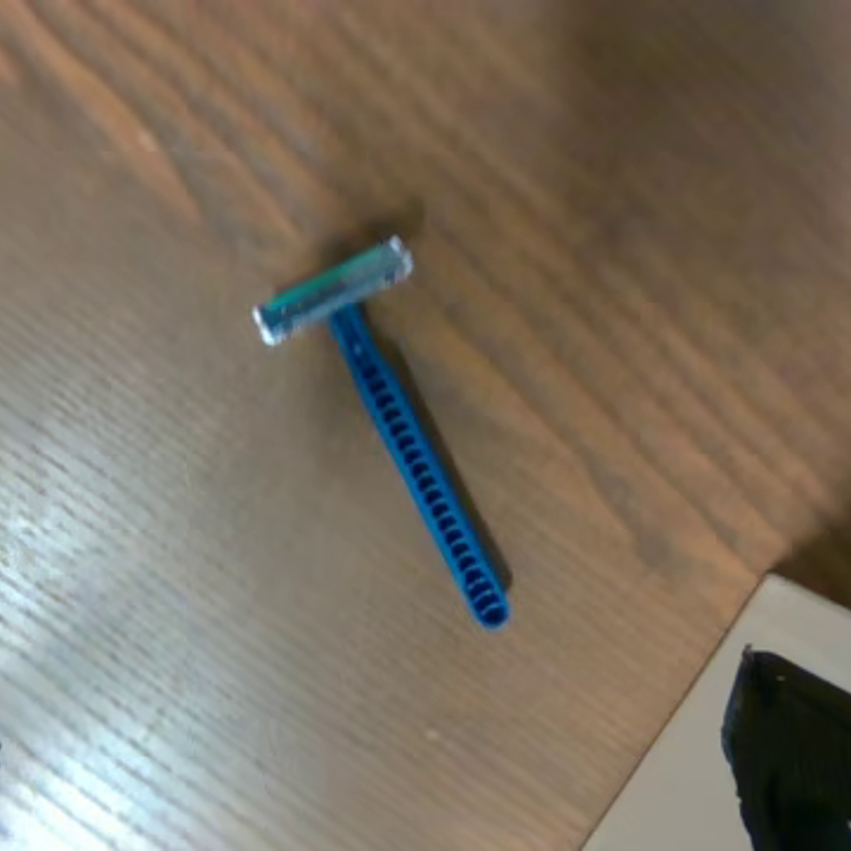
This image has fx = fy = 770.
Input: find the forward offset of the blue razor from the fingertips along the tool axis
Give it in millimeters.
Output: 127 millimetres
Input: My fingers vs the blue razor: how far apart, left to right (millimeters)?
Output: Right: 15 millimetres
